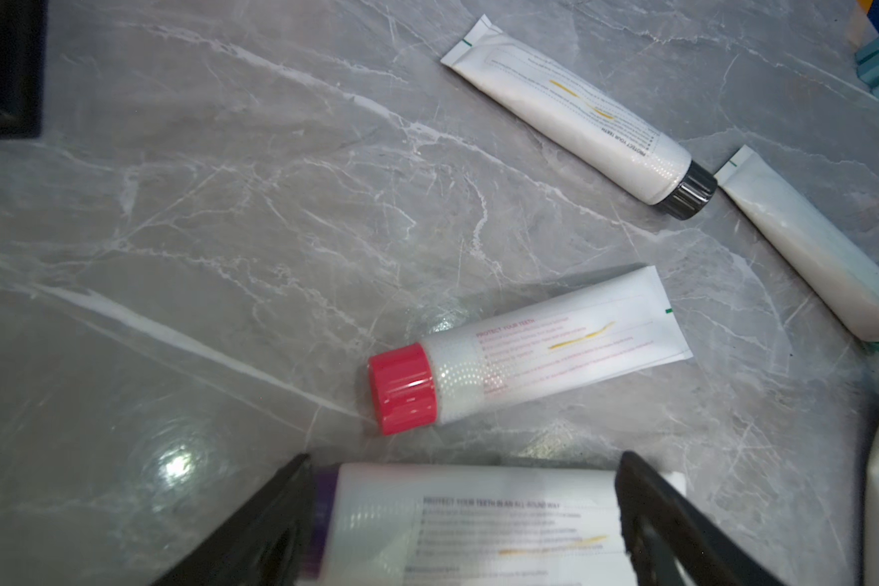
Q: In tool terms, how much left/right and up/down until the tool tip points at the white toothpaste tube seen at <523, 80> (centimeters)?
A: right by 3.1 cm / up by 9.7 cm
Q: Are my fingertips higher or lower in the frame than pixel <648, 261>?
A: lower
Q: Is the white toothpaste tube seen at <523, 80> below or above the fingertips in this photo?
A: above
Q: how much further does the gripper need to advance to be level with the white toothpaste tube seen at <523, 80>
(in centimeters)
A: about 15.1 cm
